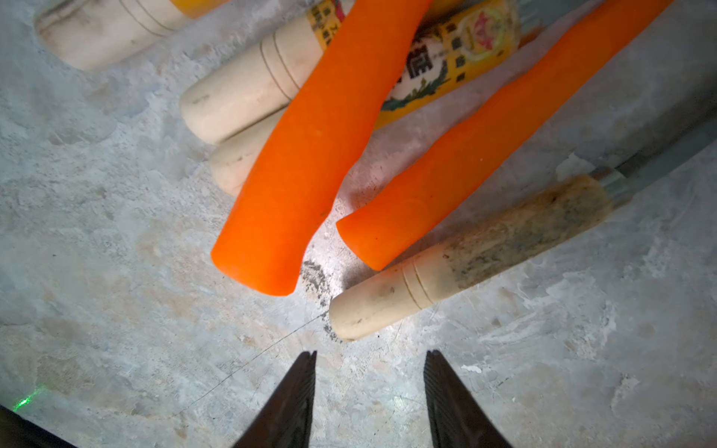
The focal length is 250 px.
How far into the scene is the worn wooden handle, counting from the camera (cm)?
Answer:
about 10.5 centimetres
What is the real-world size of the worn wooden handle at its longest (cm)?
Answer:
about 12.4 centimetres
